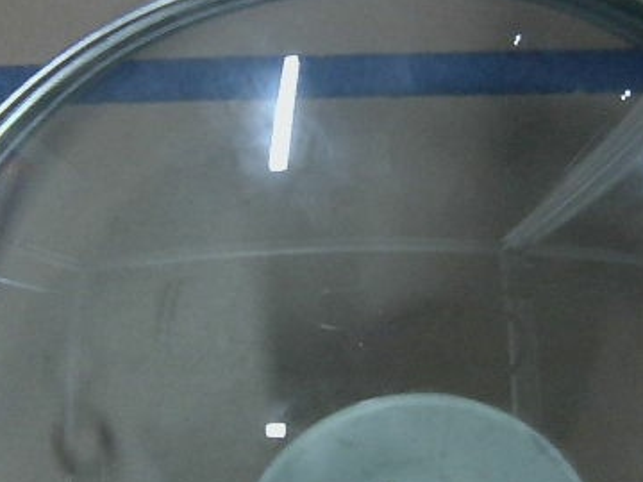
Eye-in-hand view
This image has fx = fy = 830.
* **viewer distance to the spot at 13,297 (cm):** 20.0
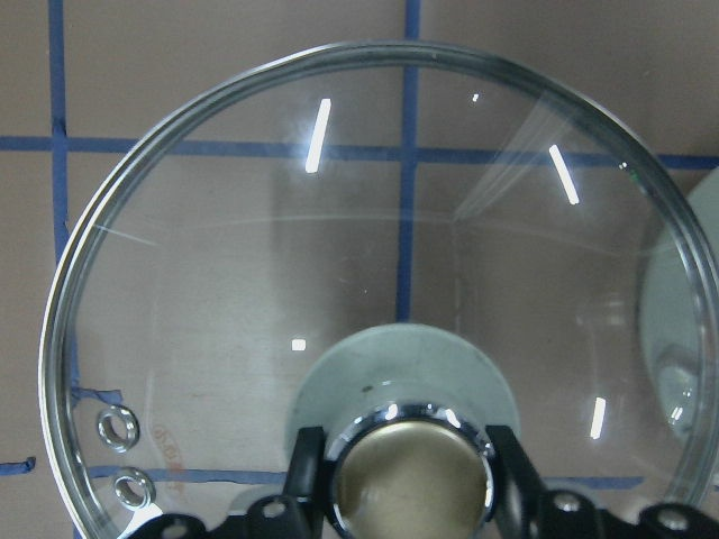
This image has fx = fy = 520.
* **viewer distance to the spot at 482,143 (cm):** 35.6
